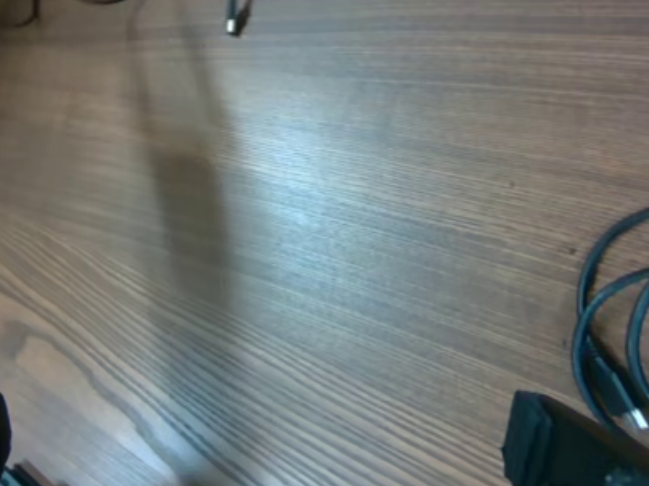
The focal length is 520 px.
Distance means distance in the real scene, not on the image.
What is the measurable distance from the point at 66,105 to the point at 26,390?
13.22 inches

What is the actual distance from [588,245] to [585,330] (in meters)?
0.054

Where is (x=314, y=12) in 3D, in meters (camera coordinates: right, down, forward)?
(-0.009, -0.213, 0.474)

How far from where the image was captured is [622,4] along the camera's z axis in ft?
1.195

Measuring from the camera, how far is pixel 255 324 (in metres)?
0.429

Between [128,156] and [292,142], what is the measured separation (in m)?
0.200

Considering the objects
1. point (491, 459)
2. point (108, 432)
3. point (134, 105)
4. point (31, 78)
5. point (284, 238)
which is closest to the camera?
point (491, 459)

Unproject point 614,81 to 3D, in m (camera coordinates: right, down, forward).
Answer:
(0.187, -0.106, 0.357)

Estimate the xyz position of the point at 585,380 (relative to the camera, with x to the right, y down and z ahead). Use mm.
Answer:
(150, 80, 323)

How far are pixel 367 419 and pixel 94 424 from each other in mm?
273

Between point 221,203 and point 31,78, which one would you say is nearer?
point 221,203

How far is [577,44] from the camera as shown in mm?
371

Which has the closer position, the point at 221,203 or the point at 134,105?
the point at 221,203

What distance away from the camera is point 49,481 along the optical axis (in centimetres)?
48.8

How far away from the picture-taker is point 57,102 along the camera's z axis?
2.017 feet

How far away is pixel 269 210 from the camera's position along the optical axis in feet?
1.466

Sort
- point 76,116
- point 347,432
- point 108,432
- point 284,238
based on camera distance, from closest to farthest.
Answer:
point 347,432 < point 284,238 < point 108,432 < point 76,116

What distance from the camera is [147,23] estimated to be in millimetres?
574

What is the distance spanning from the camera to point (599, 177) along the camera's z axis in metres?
0.348

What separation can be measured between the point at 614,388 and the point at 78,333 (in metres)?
0.459

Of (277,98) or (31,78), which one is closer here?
(277,98)

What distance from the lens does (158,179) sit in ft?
1.673

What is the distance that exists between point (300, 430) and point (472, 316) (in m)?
0.151
